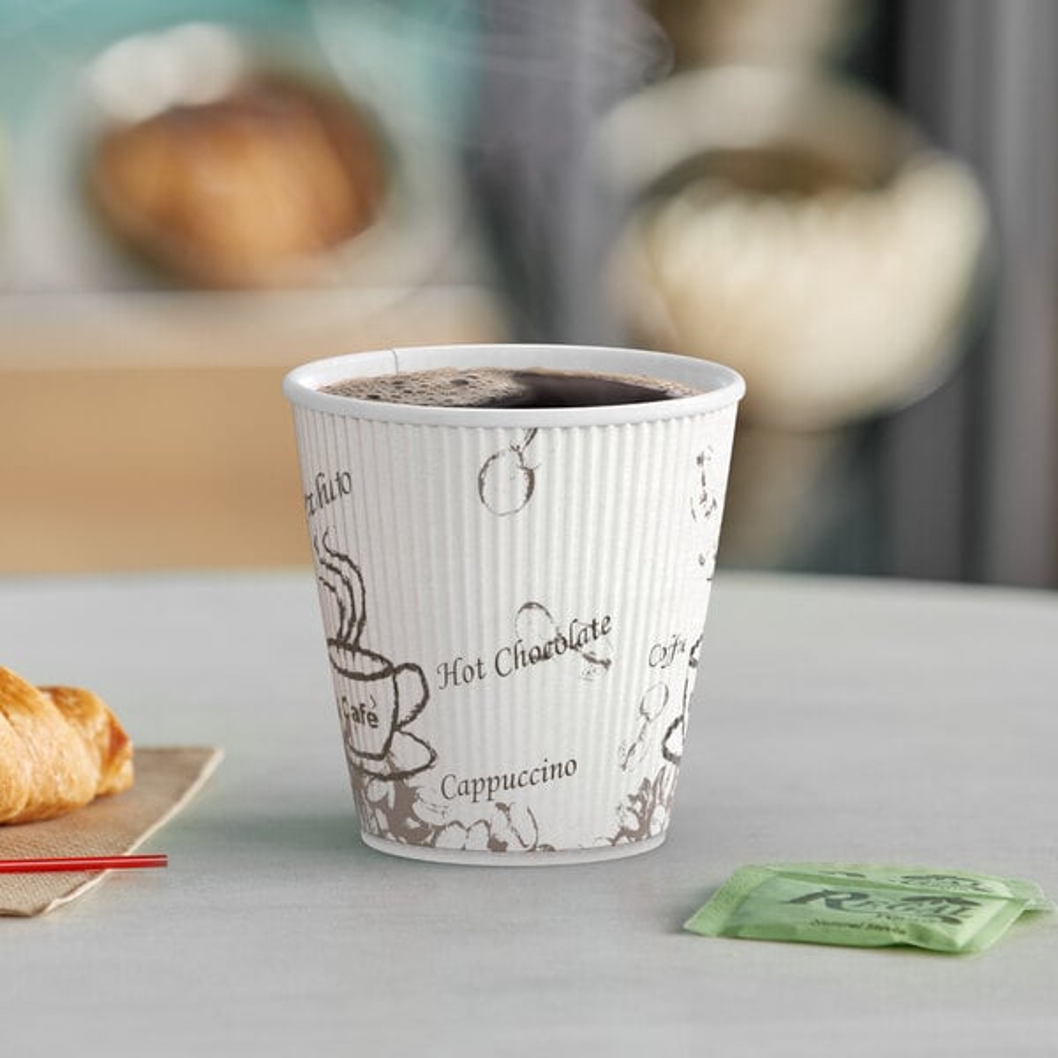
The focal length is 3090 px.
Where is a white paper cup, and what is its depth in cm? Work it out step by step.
Position in the image: (514, 600)
Edge pixels: (510, 861), (517, 346)
Apparent size = sqrt((517 - 510)^2 + (861 - 346)^2) = 515 px
Real size: about 9.5 cm
Distance = focal length * real size / apparent size = 3090 * 9.5 / 515 = 57.0 cm
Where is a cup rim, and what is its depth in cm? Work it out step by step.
Position in the image: (519, 358)
Edge pixels: (283, 383), (745, 383)
Apparent size = 745 - 283 = 462 px
Real size: about 8.9 cm
Distance = focal length * real size / apparent size = 3090 * 8.9 / 462 = 59.5 cm
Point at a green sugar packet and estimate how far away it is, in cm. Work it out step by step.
Position in the image: (868, 907)
Edge pixels: (702, 907), (1051, 907)
Apparent size = 1051 - 702 = 349 px
Real size: about 6.1 cm
Distance = focal length * real size / apparent size = 3090 * 6.1 / 349 = 54.0 cm
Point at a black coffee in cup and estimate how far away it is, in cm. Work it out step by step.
Position in the image: (510, 388)
Edge pixels: (323, 388), (697, 392)
Apparent size = sqrt((697 - 323)^2 + (392 - 388)^2) = 374 px
Real size: about 7.1 cm
Distance = focal length * real size / apparent size = 3090 * 7.1 / 374 = 58.7 cm
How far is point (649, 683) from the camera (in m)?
0.578
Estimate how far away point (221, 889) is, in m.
0.552
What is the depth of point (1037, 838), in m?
0.588
